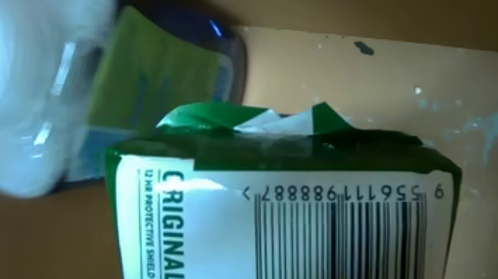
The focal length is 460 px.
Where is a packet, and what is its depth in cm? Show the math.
Pixel: (284, 212)
Edge pixels: (122, 259), (445, 259)
Span in the image = 445 - 122 = 323 px
Real span ≈ 4.7 cm
Distance = focal length × real span / span in the image = 460 × 4.7 / 323 = 6.7 cm
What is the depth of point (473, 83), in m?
0.19
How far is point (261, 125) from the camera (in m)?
0.08
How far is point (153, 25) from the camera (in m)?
0.16
